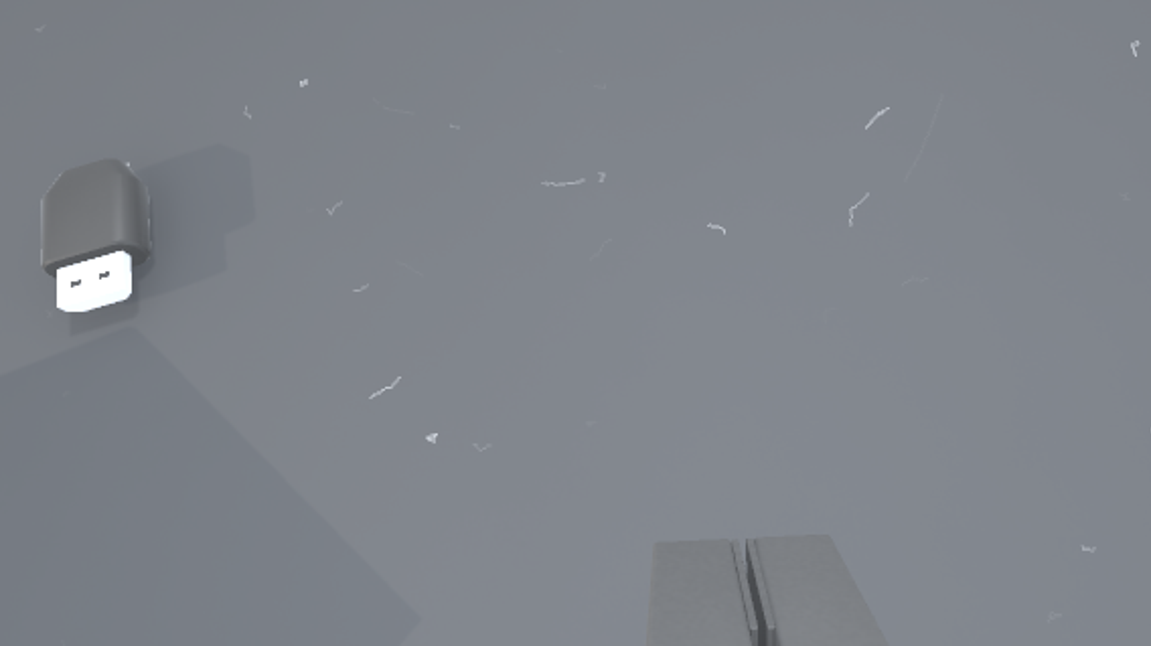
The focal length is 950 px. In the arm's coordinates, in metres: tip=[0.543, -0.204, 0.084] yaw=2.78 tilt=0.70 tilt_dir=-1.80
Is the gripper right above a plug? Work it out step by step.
Plug: at (94, 233)
Going straight down, the gripper lands at: (749, 612)
Error right in the picture ≈ -0.126 m
Error up in the picture ≈ 0.079 m
Picture right, in the arm's axes = (cos(yaw), sin(yaw)) = (cos(2.78), sin(2.78)) = (-0.935, 0.354)
Picture up, in the arm's axes = (-sin(yaw), cos(yaw)) = (-0.354, -0.935)
Move = error right * picture right + error up * picture up = -0.126 * (-0.935, 0.354) + 0.079 * (-0.354, -0.935) = (0.090, -0.118) m
New position = tip + move = (0.543, -0.204) + (0.090, -0.118) = (0.633, -0.322) m
Distance to move = sqrt(0.090^2 + (-0.118)^2) = 0.148 m
Lined up (within 0.02 m)? 0.148 >= 0.02, so no
